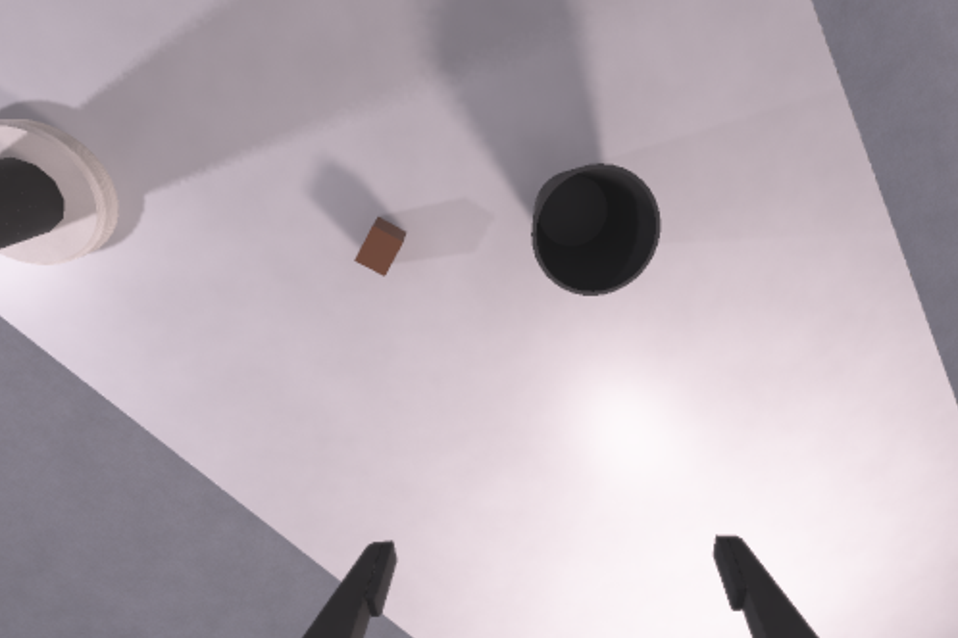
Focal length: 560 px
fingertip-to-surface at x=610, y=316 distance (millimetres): 360
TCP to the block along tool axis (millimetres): 286
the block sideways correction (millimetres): left by 114
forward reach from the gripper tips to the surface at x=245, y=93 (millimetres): 312
